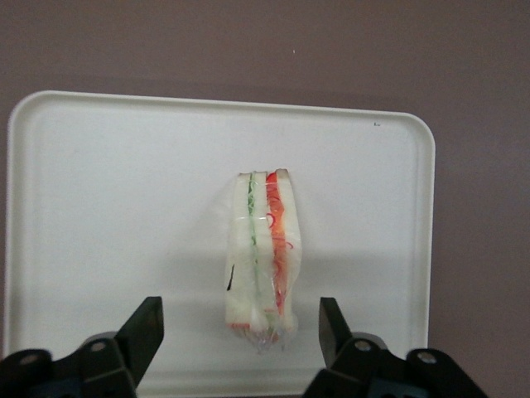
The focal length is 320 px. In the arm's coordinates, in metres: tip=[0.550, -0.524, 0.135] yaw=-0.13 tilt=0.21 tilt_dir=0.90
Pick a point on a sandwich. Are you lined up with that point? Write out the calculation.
Sandwich: pixel (261, 258)
Where the gripper would land: (239, 277)
Gap right in the picture ≈ 0.015 m
Gap up in the picture ≈ 0.014 m
Picture right, in the arm's axes = (cos(yaw), sin(yaw)) = (cos(-0.13), sin(-0.13)) = (0.992, -0.130)
Picture up, in the arm's axes = (-sin(yaw), cos(yaw)) = (0.130, 0.992)
Move = gap right × picture right + gap up × picture up = 0.015 × (0.992, -0.130) + 0.014 × (0.130, 0.992) = (0.017, 0.012) m
Goal = tip + move = (0.550, -0.524) + (0.017, 0.012) = (0.567, -0.512) m
Distance to move = √(0.017² + 0.012²) = 0.021 m
Lined up (within 0.02 m)? 0.021 ≥ 0.02, so no
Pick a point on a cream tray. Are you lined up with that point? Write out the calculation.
Cream tray: pixel (100, 208)
Where the gripper would land: (239, 277)
Gap right in the picture ≈ -0.121 m
Gap up in the picture ≈ 0.051 m
Picture right, in the arm's axes = (cos(yaw), sin(yaw)) = (cos(-0.13), sin(-0.13)) = (0.992, -0.130)
Picture up, in the arm's axes = (-sin(yaw), cos(yaw)) = (0.130, 0.992)
Move = gap right × picture right + gap up × picture up = -0.121 × (0.992, -0.130) + 0.051 × (0.130, 0.992) = (-0.113, 0.066) m
Goal = tip + move = (0.550, -0.524) + (-0.113, 0.066) = (0.437, -0.458) m
Distance to move = √((-0.113)² + 0.066²) = 0.131 m
Lined up (within 0.02 m)? 0.131 ≥ 0.02, so no
